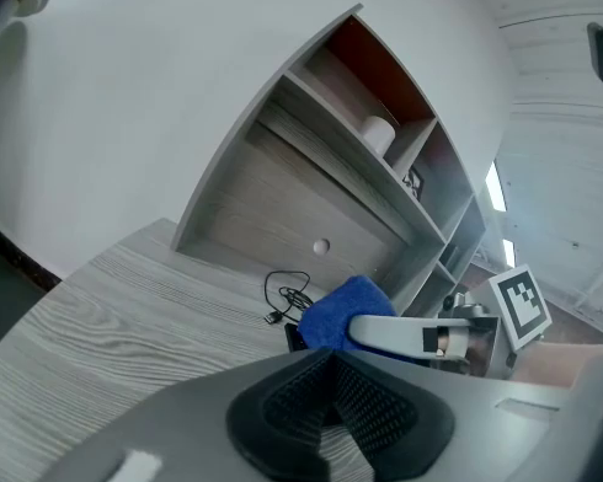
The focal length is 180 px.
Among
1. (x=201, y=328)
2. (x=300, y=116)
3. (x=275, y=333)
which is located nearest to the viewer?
(x=201, y=328)

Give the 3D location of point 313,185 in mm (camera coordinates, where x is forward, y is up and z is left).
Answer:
(460, 141, -27)

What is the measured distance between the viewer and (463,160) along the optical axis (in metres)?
0.606

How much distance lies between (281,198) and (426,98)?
42.9cm

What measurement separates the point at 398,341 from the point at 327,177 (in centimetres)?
42.2

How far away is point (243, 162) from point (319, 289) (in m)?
0.382

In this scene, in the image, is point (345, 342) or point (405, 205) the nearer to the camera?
point (345, 342)

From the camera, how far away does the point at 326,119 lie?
0.318 meters

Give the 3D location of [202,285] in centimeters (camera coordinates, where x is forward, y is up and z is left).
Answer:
(24.8, -6.1, 14.2)

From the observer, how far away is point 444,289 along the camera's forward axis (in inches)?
24.51

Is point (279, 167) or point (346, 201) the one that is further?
point (346, 201)

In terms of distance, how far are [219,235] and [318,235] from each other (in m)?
0.250

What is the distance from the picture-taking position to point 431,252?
1.699ft

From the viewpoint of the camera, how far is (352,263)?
22.44 inches

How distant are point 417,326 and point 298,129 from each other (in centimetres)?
43.3

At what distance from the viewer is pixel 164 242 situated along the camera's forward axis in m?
0.288

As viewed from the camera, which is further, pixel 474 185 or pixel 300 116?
pixel 474 185

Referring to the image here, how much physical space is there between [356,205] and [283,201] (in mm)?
207

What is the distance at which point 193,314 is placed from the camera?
18.9 centimetres

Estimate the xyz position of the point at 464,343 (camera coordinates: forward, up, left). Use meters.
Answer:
(0.100, -0.082, -0.129)

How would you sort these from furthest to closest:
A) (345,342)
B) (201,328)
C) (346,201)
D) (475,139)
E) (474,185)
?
(474,185), (475,139), (346,201), (201,328), (345,342)

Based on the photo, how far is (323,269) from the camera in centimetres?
54.3

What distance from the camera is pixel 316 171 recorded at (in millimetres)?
451
